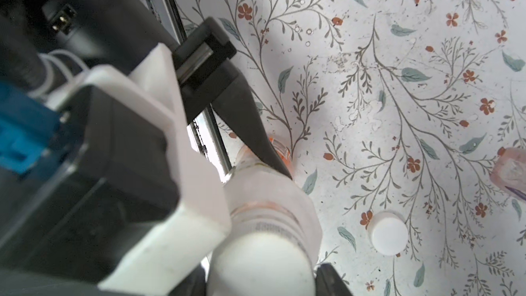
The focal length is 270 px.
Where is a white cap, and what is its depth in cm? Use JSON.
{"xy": [388, 231], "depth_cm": 28.0}
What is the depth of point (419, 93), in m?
0.282
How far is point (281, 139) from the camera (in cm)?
28.7
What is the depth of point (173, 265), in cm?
6.7
